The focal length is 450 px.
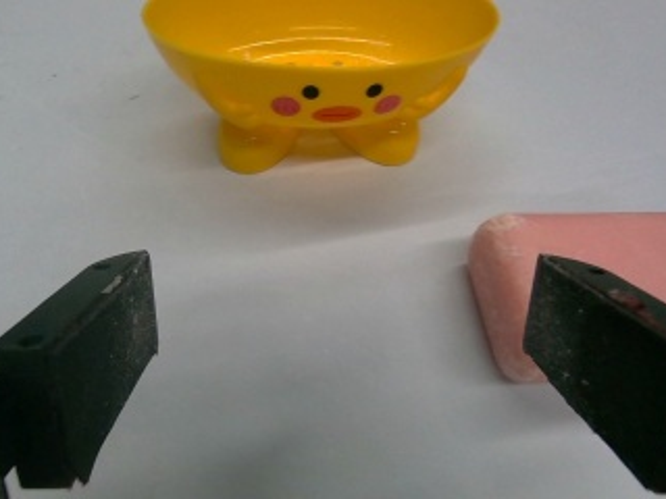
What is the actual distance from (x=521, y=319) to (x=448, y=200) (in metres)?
0.07

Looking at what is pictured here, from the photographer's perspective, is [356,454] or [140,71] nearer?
[356,454]

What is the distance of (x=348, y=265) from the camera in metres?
0.17

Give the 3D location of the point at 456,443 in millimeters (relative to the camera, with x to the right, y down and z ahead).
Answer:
(37, 58, 137)

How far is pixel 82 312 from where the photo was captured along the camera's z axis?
6.6 centimetres

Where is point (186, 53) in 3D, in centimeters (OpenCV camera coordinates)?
(-4.7, -6.2, 14.0)

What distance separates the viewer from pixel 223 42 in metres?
0.18

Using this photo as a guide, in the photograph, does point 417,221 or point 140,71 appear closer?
point 417,221

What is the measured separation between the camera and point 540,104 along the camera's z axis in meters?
0.23

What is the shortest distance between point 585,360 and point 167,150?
171 mm

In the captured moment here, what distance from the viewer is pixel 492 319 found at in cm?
14.9

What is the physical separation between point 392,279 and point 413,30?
0.352 ft

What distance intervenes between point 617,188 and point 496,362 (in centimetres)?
10.9

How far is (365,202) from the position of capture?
0.610 ft

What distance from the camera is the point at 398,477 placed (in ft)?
0.43

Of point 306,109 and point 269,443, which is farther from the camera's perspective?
point 306,109

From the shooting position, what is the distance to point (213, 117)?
0.20m
